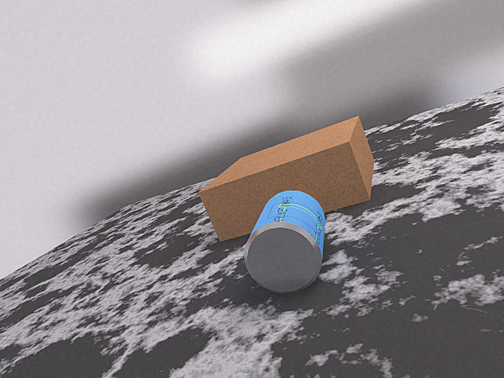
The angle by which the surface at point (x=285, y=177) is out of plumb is 0 deg.
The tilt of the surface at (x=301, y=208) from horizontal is 43 deg.
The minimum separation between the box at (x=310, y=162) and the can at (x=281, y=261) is 9.9 centimetres.
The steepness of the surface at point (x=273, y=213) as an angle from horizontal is 2 deg.
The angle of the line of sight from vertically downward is 79 deg.
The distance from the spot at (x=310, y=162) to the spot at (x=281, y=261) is 21.5 centimetres.
